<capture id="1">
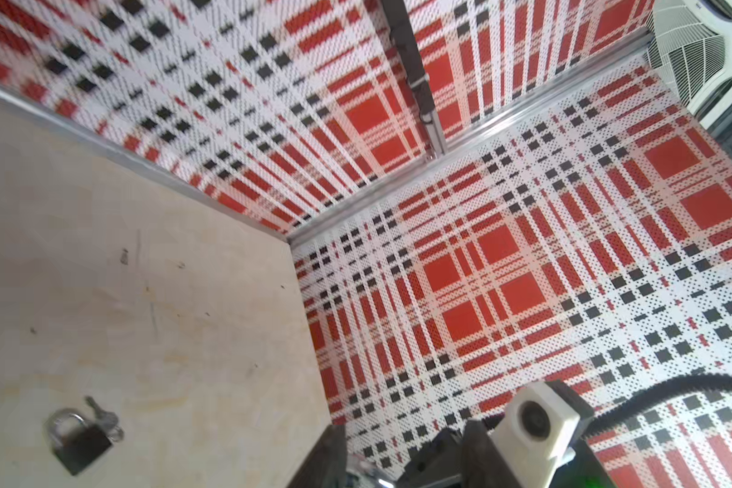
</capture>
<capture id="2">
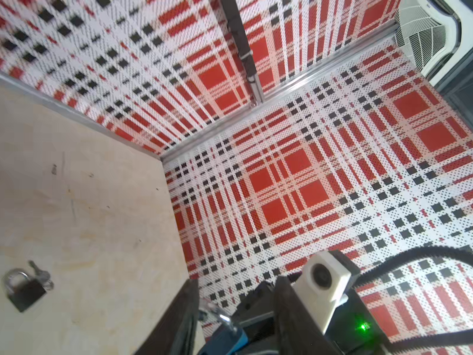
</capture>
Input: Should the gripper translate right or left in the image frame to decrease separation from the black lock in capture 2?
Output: left
